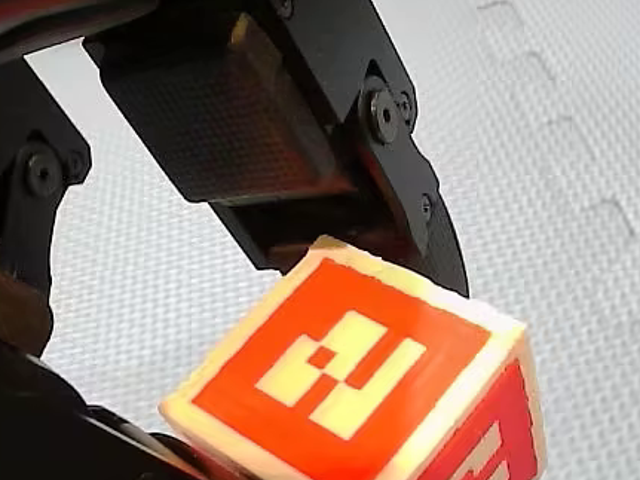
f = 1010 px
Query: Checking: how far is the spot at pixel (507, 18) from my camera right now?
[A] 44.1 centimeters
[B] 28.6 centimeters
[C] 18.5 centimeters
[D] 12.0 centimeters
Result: A
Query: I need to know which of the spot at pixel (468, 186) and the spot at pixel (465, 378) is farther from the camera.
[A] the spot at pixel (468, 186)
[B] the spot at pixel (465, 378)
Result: A
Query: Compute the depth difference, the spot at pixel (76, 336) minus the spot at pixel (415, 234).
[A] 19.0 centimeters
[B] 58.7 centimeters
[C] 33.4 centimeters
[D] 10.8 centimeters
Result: A
